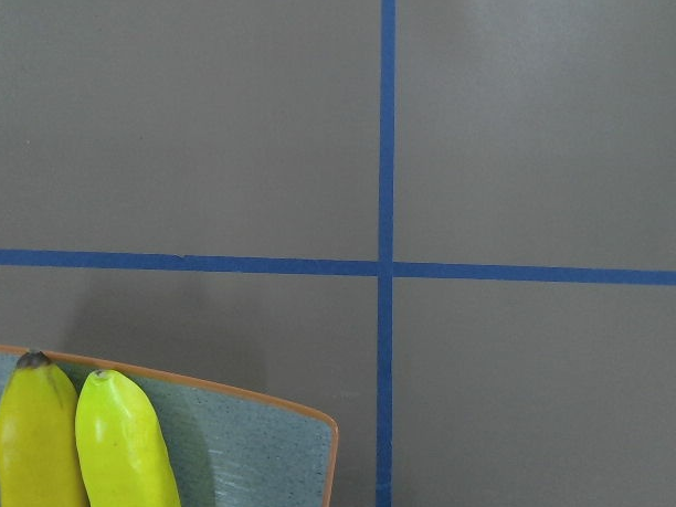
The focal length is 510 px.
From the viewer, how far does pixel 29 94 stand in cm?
33.9

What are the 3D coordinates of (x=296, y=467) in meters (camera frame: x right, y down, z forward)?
(-0.022, 0.112, 0.267)

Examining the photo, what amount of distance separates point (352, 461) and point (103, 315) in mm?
183

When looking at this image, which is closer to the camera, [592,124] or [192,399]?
[192,399]

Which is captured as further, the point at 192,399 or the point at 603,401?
the point at 603,401

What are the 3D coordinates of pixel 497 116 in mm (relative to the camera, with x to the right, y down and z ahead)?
(114, -98, 366)

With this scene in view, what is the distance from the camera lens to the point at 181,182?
34.0 cm

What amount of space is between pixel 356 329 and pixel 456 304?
7.0cm

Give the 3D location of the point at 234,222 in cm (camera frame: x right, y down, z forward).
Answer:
(-6.8, -2.0, 34.0)

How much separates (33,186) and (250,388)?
19.1 cm

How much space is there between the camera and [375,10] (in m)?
0.369

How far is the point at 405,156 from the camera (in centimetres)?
35.6

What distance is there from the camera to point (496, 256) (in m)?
0.353

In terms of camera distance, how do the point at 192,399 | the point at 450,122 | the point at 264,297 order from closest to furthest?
the point at 192,399
the point at 264,297
the point at 450,122

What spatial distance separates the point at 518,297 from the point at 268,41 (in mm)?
248

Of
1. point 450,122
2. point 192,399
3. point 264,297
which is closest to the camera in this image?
point 192,399

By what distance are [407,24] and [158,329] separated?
272mm

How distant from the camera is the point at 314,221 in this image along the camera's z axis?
0.345 m

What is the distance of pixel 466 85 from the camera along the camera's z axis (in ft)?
1.205

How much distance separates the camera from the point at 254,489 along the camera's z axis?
0.899ft

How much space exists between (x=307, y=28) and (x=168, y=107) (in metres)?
0.112

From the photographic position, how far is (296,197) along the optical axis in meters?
0.346

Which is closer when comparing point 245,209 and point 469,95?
point 245,209
